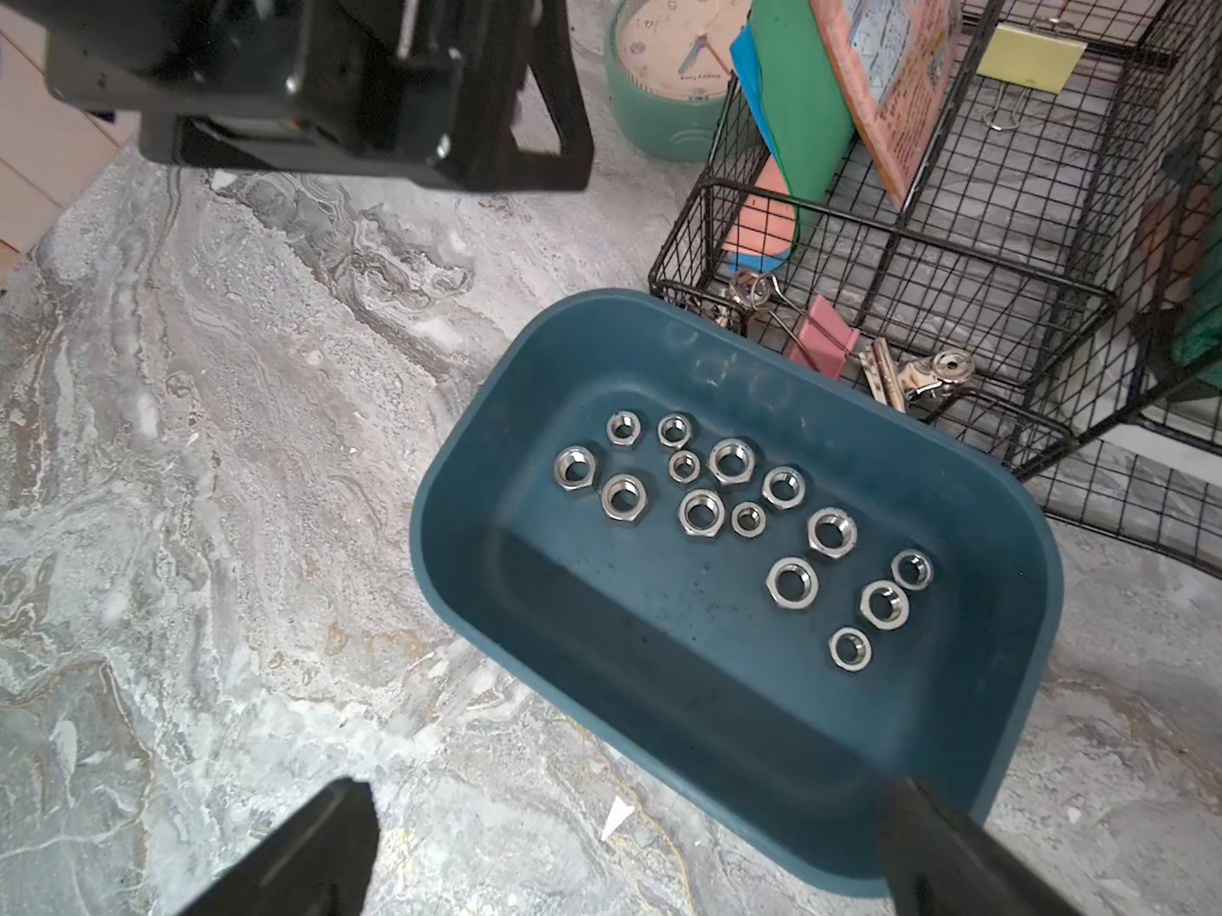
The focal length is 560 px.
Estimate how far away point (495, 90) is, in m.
0.124
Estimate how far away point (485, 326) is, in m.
0.349
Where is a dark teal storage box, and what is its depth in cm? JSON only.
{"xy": [633, 619], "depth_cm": 28.2}
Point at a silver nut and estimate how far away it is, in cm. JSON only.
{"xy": [832, 529], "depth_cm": 28.5}
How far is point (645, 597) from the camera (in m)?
0.285
